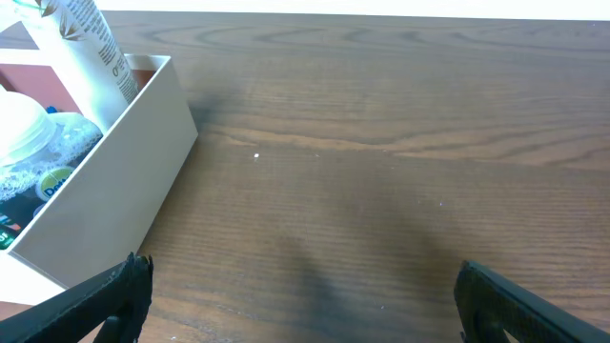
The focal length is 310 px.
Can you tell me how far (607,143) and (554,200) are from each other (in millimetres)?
114

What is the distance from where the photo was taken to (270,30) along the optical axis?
51.2 centimetres

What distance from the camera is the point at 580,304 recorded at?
8.19 inches

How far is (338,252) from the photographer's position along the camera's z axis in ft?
0.787

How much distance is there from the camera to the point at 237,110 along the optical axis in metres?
0.365

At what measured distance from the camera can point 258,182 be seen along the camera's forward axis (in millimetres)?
289

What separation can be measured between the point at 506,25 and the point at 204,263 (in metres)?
0.578

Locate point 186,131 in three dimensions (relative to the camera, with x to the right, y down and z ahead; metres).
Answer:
(-0.116, -0.038, 0.309)

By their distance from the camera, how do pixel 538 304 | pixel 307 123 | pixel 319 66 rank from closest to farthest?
pixel 538 304, pixel 307 123, pixel 319 66

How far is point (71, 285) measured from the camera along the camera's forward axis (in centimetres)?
18.1

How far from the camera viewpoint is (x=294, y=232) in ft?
0.829

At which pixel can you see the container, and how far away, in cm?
(105, 181), 20.2 cm

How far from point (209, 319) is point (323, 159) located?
0.560 feet

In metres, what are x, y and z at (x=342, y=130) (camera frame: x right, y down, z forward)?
(0.044, -0.044, 0.336)

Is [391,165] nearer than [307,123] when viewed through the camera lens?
Yes

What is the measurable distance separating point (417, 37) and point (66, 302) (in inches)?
20.77

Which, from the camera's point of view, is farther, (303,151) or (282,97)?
(282,97)

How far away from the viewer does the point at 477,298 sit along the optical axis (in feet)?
0.278
